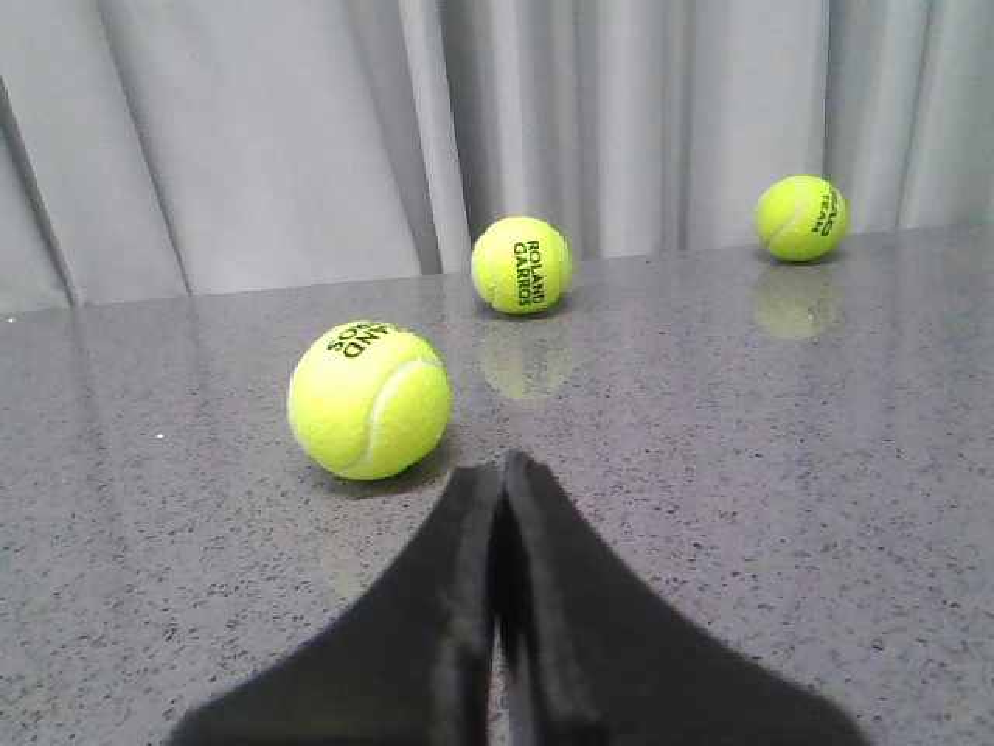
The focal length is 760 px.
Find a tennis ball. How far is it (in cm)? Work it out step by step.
Pixel: (370, 398)
Edge pixels: (288, 400), (449, 400)
Apparent size = 449 - 288 = 161 px
Physical size ≈ 6.8 cm
Distance from the camera = focal length · physical size / apparent size = 760 · 6.8 / 161 = 32.1 cm
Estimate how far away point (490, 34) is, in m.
0.616
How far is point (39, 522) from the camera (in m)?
0.327
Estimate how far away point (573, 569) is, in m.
0.084
